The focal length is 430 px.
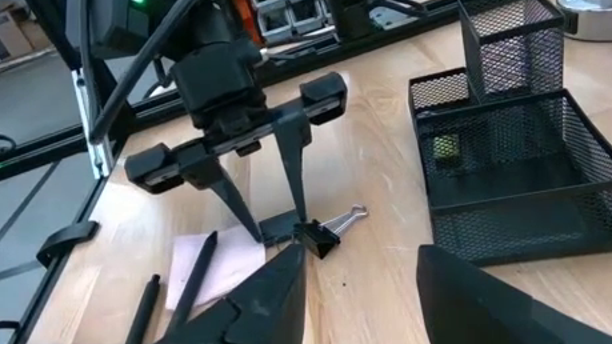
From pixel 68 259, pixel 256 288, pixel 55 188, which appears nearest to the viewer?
pixel 256 288

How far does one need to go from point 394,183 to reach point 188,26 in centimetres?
19.6

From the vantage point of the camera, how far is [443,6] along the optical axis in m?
0.62

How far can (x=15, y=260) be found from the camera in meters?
2.03

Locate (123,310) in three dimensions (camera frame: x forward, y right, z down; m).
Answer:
(0.327, -0.138, 0.105)

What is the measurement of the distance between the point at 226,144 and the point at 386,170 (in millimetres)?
134

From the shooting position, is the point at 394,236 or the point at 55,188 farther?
the point at 55,188

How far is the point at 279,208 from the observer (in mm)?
370

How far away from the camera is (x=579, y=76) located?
393 mm

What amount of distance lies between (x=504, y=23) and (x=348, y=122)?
0.569 feet

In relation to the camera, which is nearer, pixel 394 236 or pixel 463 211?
pixel 463 211

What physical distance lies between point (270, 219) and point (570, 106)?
22.9 centimetres

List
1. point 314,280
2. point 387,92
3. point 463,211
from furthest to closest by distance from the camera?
point 387,92
point 314,280
point 463,211

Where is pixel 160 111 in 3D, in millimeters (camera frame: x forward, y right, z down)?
(626, -207, -86)

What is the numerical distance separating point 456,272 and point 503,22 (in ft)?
1.12

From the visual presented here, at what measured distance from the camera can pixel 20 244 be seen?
213.3 cm

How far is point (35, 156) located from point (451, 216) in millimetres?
622

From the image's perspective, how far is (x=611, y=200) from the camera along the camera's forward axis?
0.725 feet

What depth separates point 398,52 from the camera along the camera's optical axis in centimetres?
57.6

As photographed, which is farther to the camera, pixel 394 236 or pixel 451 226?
pixel 394 236

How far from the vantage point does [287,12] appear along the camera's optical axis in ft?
7.04

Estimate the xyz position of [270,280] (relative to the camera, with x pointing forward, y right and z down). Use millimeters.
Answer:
(81, -7, 20)

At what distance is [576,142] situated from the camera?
272 mm
